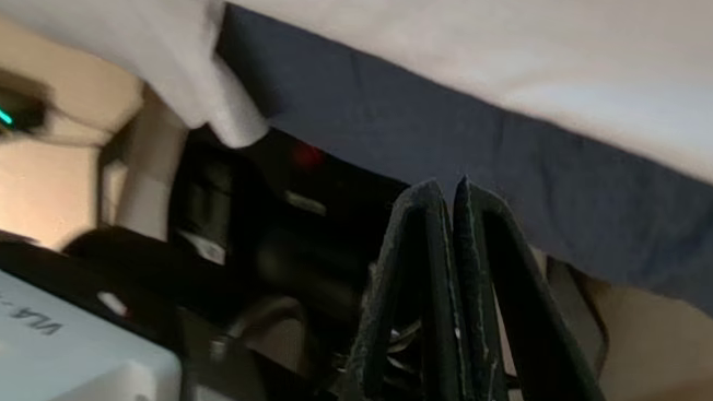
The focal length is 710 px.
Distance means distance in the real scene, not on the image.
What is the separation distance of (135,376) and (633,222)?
26.0cm

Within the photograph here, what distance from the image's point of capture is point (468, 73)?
0.218m

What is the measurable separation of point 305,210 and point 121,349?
0.369 meters

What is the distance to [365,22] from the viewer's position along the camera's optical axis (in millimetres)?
229

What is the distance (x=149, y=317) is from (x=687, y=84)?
320 millimetres

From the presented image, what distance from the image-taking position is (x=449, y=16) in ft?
0.700

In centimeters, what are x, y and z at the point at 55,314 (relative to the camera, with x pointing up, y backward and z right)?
(-6.5, -40.2, -17.0)

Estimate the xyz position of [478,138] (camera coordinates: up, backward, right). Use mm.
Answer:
(24, -272, 47)

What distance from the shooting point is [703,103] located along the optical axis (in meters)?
0.184

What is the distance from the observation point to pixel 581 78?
0.652 ft

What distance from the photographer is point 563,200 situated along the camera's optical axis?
0.848 ft

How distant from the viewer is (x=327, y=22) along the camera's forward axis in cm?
23.7

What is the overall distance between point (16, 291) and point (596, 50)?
358 millimetres

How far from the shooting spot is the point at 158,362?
0.370 meters
